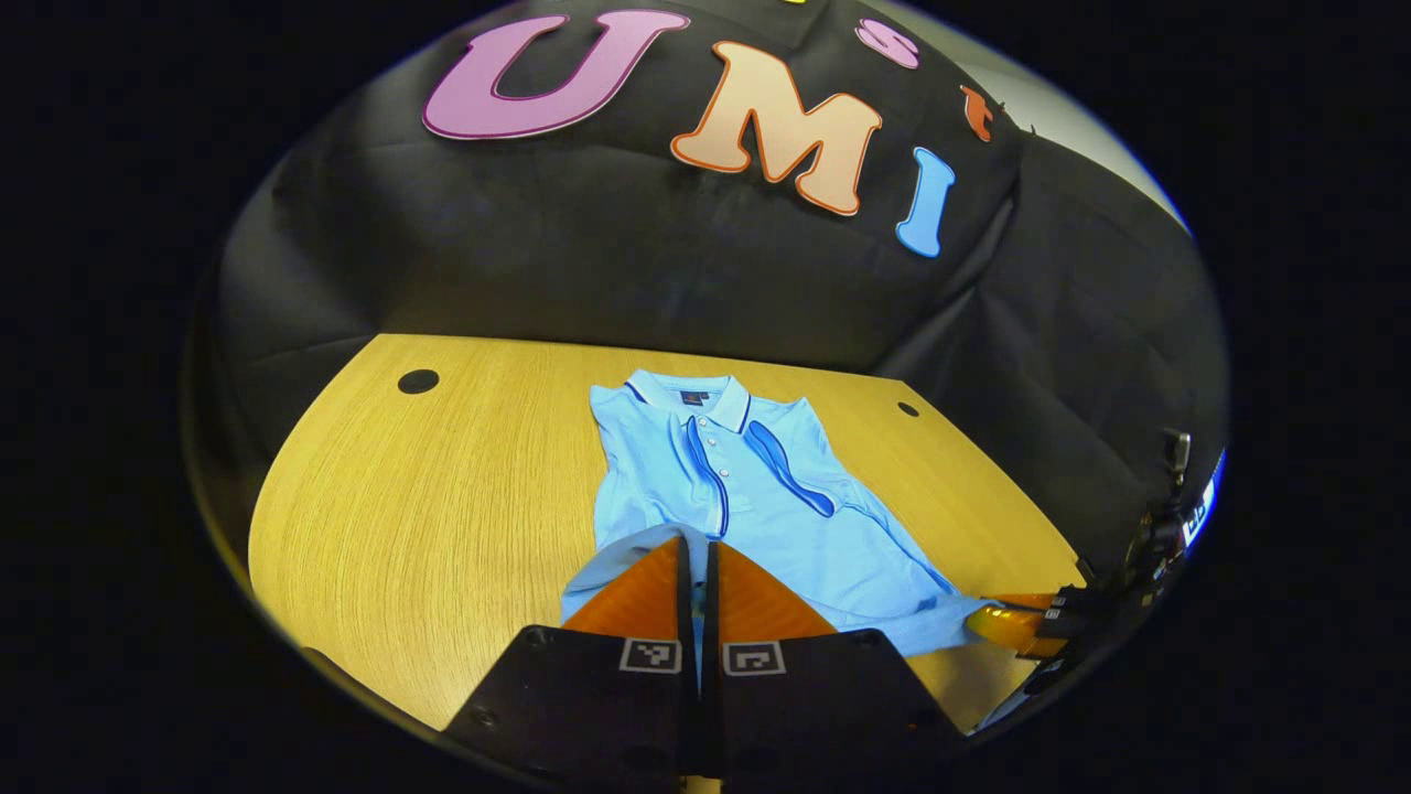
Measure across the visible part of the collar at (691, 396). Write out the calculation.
Physical size ≈ 15.1 cm
Edges: (625, 384), (749, 407)
Size in pixels = sqrt((749 - 625)^2 + (407 - 384)^2) = 126 px
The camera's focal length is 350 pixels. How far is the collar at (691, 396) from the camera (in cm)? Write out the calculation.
Distance = focal length * physical size / size in pixels = 350 * 15.1 / 126 = 41.9 cm
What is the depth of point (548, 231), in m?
0.357
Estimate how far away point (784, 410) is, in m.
0.463
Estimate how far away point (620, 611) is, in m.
0.084
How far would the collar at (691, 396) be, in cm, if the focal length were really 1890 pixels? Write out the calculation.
Distance = focal length * physical size / size in pixels = 1890 * 15.1 / 126 = 226.5 cm
